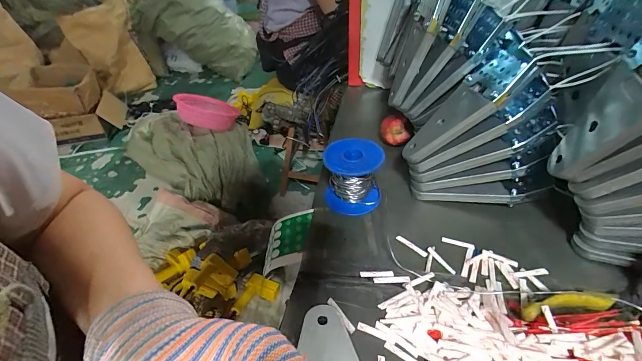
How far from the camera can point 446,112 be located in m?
0.343

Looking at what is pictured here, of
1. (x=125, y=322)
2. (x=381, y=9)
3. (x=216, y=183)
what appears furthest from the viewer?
(x=216, y=183)

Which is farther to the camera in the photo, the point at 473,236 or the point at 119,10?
the point at 119,10

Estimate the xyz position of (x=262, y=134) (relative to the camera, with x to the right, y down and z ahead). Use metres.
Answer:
(-0.360, -0.282, 1.963)

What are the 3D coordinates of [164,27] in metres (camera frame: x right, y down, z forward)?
(-1.021, -0.998, 2.096)

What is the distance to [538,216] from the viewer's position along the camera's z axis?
35.3 centimetres

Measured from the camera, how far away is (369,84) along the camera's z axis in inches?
23.69

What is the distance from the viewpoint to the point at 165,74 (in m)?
2.459

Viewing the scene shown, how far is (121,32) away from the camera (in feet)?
6.962

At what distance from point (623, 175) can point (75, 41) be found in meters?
2.593

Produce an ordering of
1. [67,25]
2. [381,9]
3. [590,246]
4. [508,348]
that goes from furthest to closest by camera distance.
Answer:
[67,25] → [381,9] → [590,246] → [508,348]

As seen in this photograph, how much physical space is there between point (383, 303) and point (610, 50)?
277 millimetres

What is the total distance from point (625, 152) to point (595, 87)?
0.206ft

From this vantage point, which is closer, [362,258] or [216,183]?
[362,258]

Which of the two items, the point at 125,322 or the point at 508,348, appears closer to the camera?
the point at 125,322

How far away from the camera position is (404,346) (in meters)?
0.243

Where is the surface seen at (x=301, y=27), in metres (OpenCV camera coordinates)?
(-0.060, -0.462, 0.974)

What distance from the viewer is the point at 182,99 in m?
1.565

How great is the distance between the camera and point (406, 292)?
27.6 cm

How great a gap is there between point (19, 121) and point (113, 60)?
2.199 m

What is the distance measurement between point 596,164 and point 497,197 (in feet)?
0.297

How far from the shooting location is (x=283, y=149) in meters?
1.825

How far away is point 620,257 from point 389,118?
275mm
